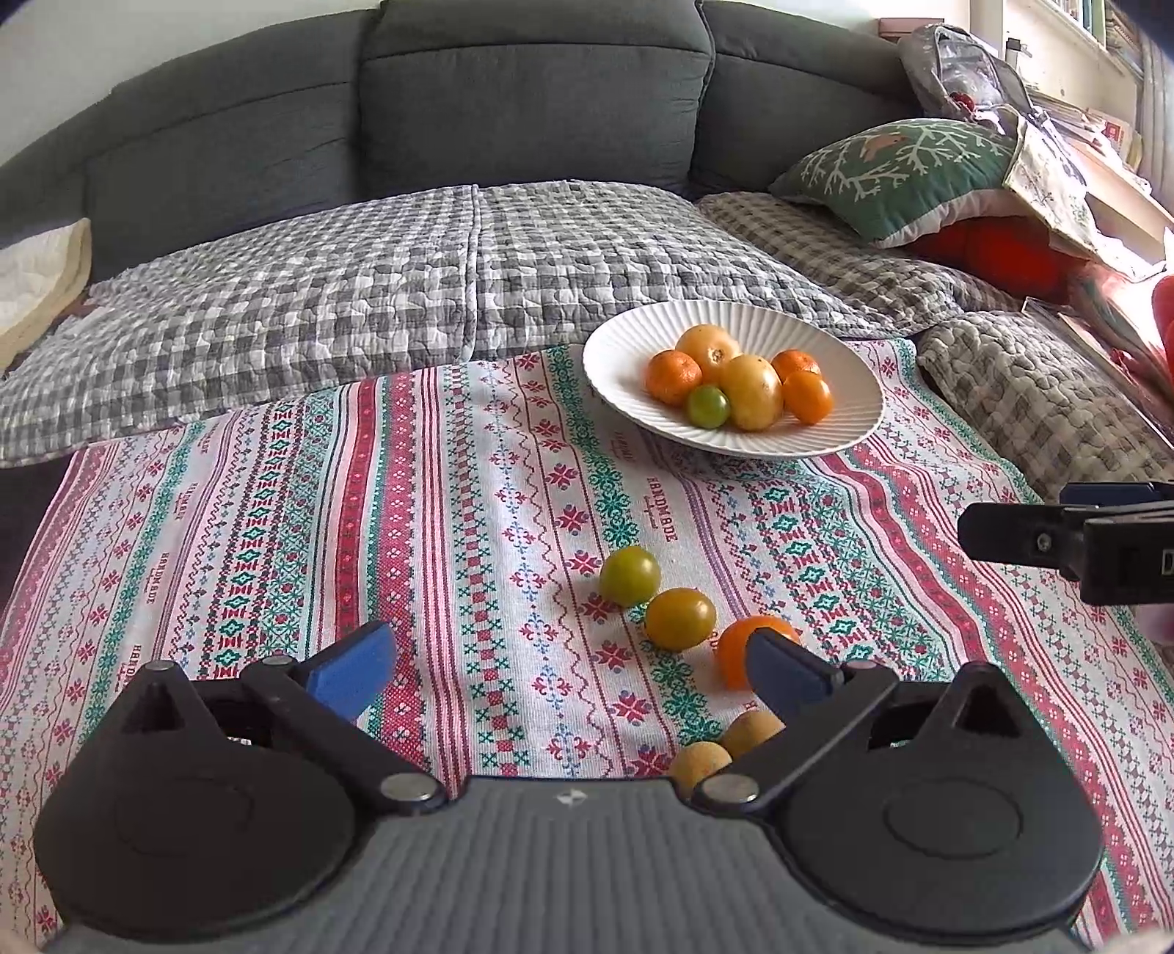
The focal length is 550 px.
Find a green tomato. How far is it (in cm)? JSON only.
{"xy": [629, 577], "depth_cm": 25.0}
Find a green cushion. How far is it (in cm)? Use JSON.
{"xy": [899, 180], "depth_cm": 46.1}
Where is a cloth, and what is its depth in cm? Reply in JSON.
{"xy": [458, 505], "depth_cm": 30.3}
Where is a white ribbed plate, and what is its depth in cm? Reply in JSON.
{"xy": [617, 352], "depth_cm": 38.4}
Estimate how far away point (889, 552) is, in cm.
27.8
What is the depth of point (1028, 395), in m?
0.330
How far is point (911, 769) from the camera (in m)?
0.056
